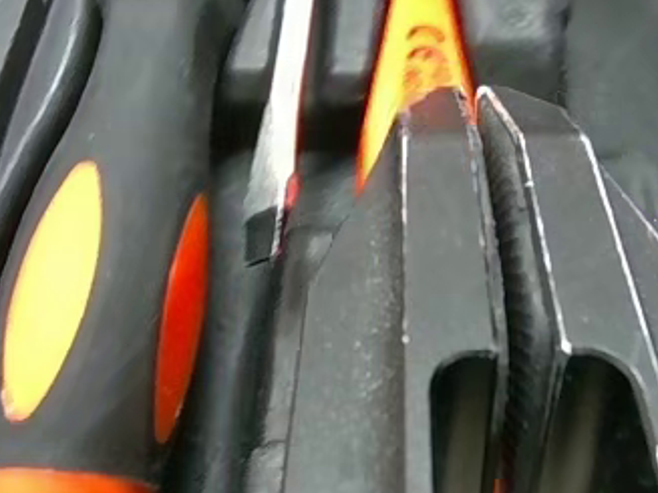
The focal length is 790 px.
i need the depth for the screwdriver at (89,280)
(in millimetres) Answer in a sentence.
The camera is separated from the screwdriver at (89,280) by 103 millimetres.
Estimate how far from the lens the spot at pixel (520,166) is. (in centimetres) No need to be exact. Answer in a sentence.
Looking through the camera, the spot at pixel (520,166) is about 7 centimetres away.
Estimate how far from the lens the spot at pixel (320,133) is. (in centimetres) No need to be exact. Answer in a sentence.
The spot at pixel (320,133) sits 14 centimetres from the camera.
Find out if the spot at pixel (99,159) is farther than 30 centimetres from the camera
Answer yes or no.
No.
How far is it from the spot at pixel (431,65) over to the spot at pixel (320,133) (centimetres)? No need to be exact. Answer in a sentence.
The direct distance between the spot at pixel (431,65) and the spot at pixel (320,133) works out to 3 centimetres.
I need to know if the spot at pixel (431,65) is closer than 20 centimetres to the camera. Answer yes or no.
Yes.
